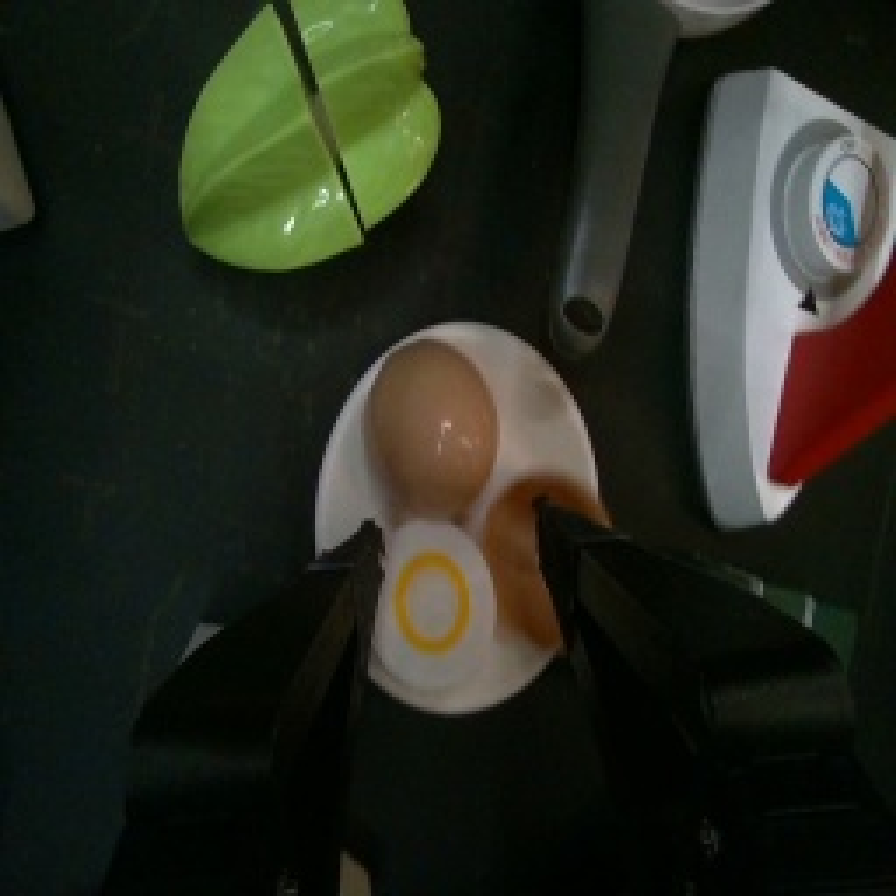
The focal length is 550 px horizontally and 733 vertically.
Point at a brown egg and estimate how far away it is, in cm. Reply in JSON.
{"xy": [439, 418], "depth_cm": 15.9}
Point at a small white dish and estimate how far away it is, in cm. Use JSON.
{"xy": [358, 495], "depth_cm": 18.1}
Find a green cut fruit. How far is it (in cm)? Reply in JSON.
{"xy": [316, 138], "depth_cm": 14.0}
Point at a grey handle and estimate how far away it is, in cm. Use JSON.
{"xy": [614, 180], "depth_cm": 16.3}
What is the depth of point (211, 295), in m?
0.18
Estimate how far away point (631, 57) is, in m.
0.17
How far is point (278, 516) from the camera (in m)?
0.18
